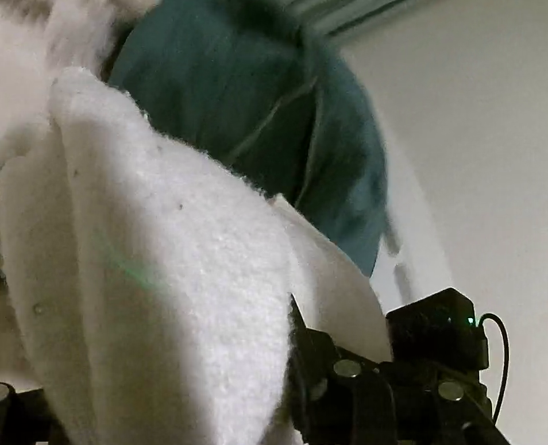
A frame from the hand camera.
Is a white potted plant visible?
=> Nope.
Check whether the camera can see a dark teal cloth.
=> Yep.
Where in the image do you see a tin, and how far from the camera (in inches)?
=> Tin not found.
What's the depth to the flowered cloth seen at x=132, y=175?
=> Not visible.
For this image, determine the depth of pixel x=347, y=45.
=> Approx. 58.1 in.
